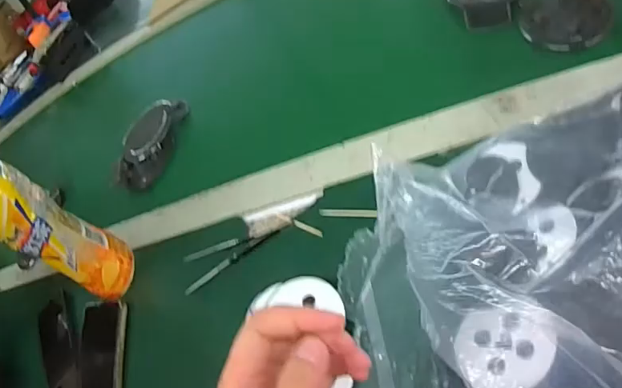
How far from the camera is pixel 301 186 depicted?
0.429 metres

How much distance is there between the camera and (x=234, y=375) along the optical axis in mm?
223

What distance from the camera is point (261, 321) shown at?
225 mm

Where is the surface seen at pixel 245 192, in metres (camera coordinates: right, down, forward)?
(-0.062, 0.000, 0.463)

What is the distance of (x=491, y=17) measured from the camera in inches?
16.28

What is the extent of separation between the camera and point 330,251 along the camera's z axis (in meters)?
0.383

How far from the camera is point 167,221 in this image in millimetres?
500

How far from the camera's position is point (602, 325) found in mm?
208

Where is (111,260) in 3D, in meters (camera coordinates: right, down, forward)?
(-0.209, 0.069, 0.473)

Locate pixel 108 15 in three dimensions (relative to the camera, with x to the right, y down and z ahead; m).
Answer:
(-0.518, -0.386, 1.070)

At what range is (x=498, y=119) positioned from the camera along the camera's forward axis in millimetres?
358

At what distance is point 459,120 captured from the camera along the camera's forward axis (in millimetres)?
377

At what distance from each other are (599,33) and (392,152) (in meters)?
0.211
